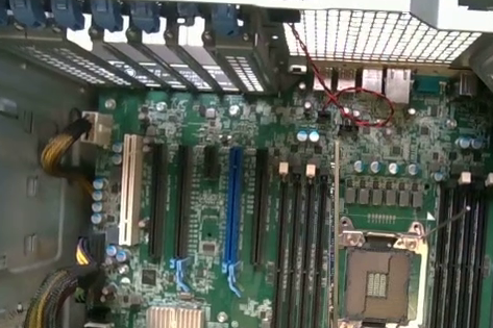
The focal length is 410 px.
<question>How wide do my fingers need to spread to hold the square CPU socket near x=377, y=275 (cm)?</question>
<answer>about 4.8cm</answer>
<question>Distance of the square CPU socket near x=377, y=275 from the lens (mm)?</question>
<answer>about 323mm</answer>
